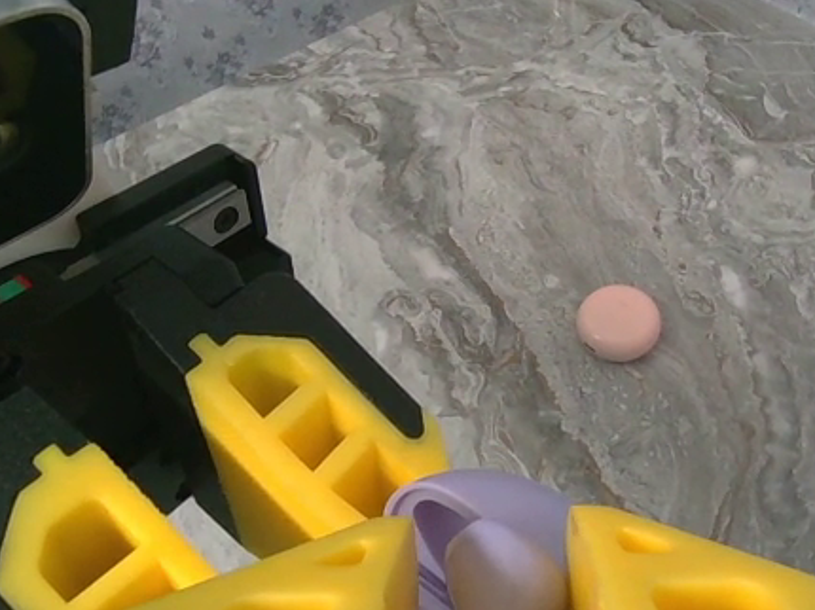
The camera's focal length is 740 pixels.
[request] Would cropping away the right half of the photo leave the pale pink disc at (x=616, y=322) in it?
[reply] no
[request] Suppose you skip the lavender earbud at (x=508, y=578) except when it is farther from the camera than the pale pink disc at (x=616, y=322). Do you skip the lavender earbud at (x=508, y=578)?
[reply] yes
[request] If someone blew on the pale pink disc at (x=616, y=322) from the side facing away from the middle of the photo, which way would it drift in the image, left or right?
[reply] left
